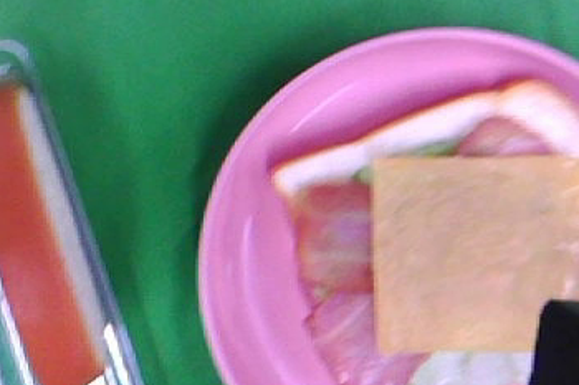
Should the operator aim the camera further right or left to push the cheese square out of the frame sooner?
Left
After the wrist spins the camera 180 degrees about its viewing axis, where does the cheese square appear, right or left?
Left
